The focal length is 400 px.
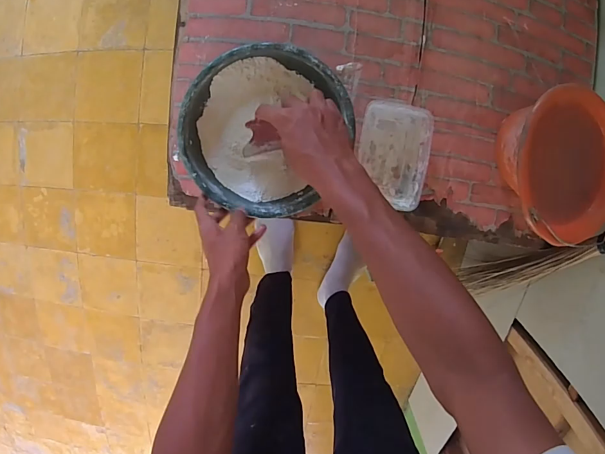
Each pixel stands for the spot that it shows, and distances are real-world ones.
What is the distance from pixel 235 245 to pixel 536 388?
76.8 centimetres

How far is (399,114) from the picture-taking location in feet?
2.043

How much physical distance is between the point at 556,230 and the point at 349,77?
419mm

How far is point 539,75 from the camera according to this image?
2.002 feet

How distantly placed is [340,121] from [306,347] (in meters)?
0.960

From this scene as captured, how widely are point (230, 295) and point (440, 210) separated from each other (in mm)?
417

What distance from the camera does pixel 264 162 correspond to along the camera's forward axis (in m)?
0.615

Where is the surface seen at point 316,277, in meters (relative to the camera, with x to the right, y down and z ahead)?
(0.041, 0.146, 1.140)

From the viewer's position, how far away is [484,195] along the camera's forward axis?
685 millimetres

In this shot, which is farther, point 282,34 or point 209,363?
point 282,34

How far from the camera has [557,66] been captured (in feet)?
1.983

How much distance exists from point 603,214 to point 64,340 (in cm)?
156.5

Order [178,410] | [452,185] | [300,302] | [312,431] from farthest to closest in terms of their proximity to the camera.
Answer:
[312,431] > [300,302] > [452,185] > [178,410]

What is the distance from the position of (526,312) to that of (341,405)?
0.499 m

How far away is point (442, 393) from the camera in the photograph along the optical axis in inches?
12.25

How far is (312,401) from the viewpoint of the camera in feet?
4.329

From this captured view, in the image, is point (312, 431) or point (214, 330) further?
point (312, 431)

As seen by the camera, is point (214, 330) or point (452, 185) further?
point (452, 185)

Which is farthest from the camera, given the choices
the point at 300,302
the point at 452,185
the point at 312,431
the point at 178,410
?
the point at 312,431

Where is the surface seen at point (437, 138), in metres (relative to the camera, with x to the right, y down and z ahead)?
(0.235, -0.154, 0.648)

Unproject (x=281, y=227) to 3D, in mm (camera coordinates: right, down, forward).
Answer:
(-53, 2, 1025)

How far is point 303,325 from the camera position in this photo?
122.3 cm

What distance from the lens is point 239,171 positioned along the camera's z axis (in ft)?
2.019
